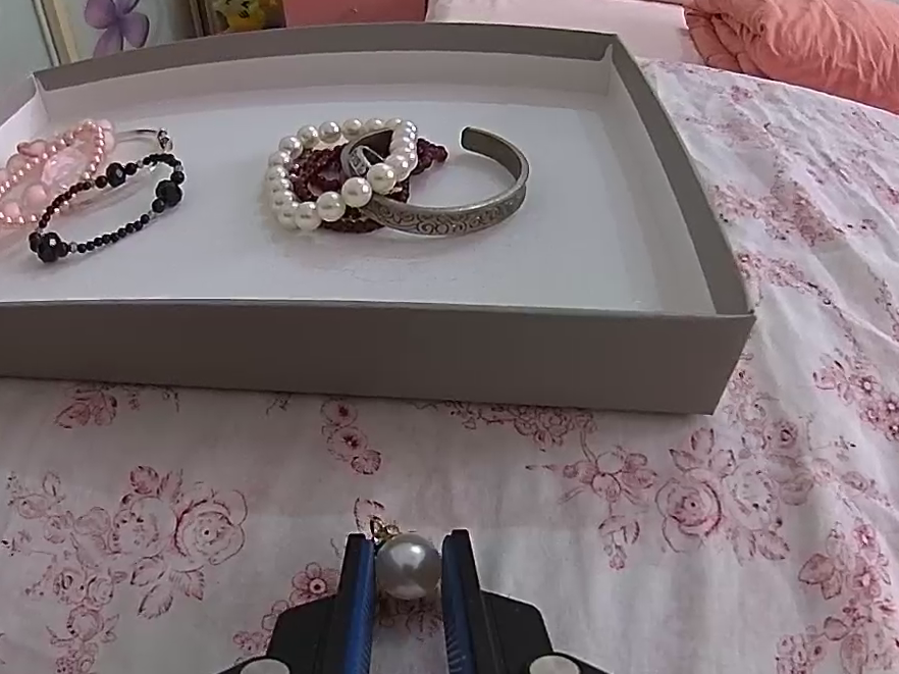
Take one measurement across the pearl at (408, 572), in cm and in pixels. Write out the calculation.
Physical span ≈ 1.4 cm
Edges: (408, 532), (408, 601)
Span in the image = 601 - 532 = 69 px
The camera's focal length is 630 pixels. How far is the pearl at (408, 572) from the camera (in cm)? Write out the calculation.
Depth = focal length × physical span / span in the image = 630 × 1.4 / 69 = 12.8 cm
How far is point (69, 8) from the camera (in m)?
1.202
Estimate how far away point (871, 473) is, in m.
0.133
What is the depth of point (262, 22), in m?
1.734
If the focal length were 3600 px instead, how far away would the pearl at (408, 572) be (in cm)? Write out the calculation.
Depth = focal length × physical span / span in the image = 3600 × 1.4 / 69 = 73.0 cm
